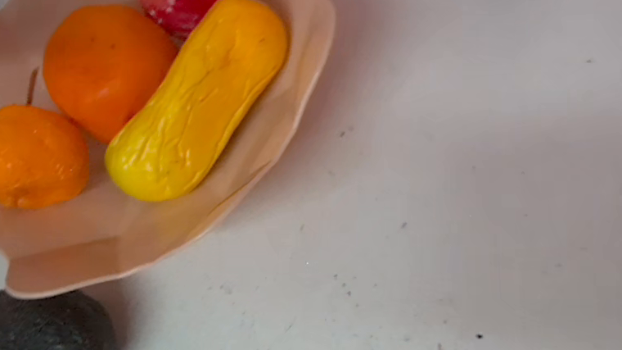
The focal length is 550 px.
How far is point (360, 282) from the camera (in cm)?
28.3
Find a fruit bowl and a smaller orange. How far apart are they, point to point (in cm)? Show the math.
Fruit bowl: pixel (102, 236), depth ≈ 30.5 cm
Smaller orange: pixel (26, 154), depth ≈ 30.0 cm
Difference across the image ≈ 5.7 cm
Depth difference = 30.5 − 30.0 = 0.5 cm
Total distance = √(difference across the image² + depth difference²) = √(5.7² + 0.5²) = 5.7 cm
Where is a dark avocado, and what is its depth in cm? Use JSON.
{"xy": [48, 342], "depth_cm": 27.3}
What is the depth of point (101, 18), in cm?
30.0
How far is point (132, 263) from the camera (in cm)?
26.7
